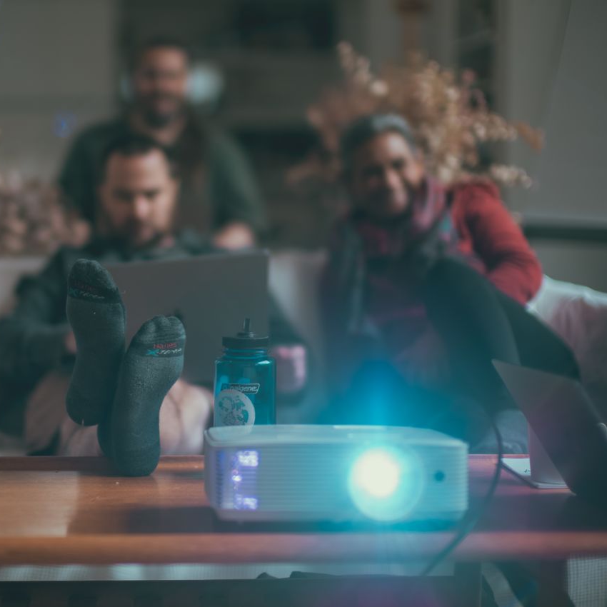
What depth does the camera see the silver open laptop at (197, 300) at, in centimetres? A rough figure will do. Roughly 241cm from the viewpoint.
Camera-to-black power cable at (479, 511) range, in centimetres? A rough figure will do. Maybe 181cm.
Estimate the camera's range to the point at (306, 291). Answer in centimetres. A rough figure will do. Maybe 319cm.
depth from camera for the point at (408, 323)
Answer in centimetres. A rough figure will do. About 296cm.
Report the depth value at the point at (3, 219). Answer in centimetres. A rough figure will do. I'd estimate 323cm.
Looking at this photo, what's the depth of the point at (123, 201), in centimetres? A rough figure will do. Around 307cm.
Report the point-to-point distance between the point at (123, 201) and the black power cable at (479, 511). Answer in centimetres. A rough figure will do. ~150cm
